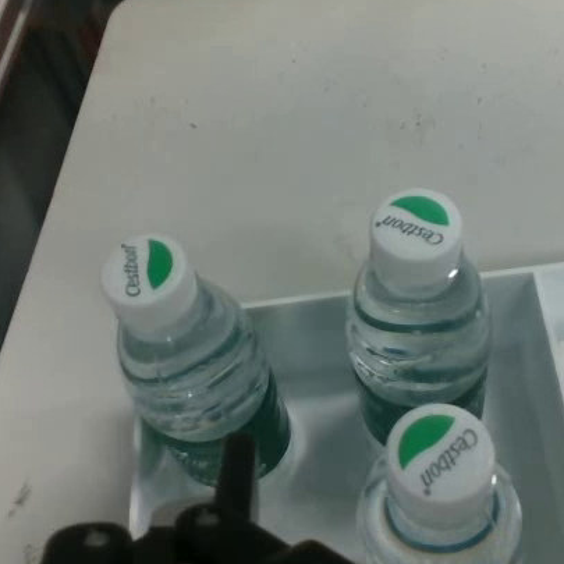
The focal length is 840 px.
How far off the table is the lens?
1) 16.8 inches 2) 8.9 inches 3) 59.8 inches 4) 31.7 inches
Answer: 1) 16.8 inches
